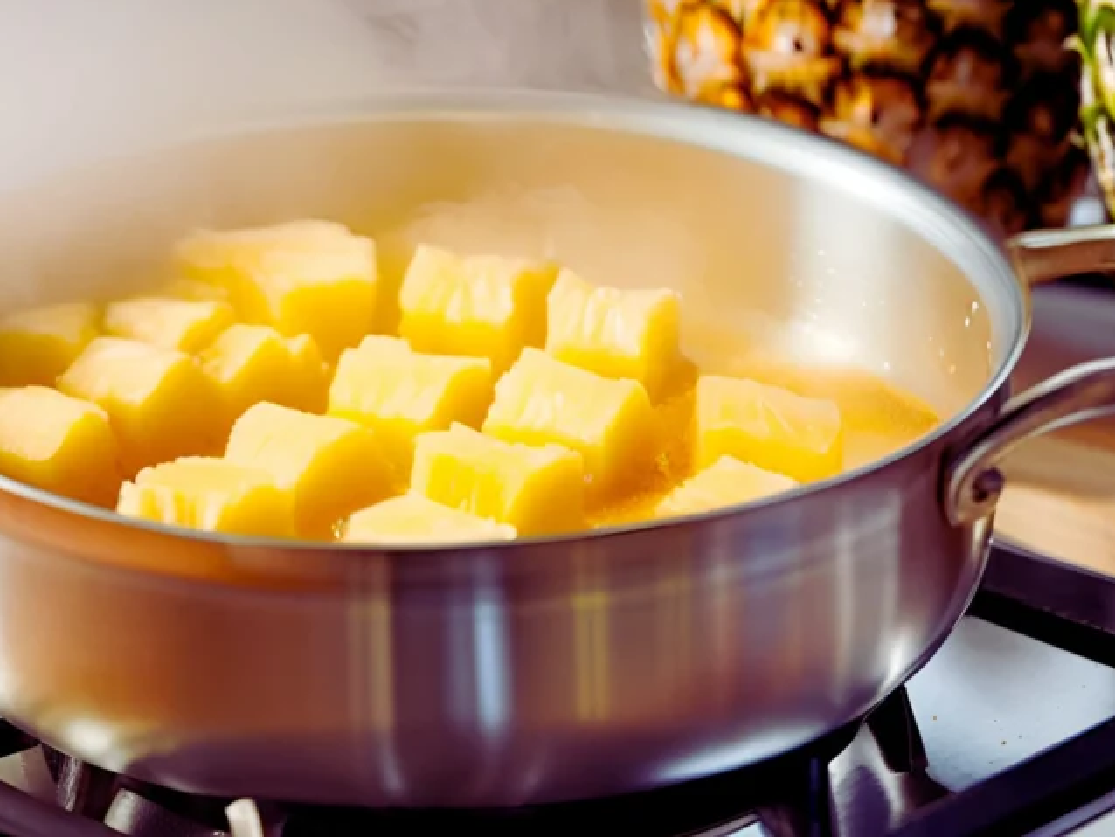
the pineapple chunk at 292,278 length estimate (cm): 4.9
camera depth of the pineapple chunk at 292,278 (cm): 67.3
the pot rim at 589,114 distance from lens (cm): 69.0
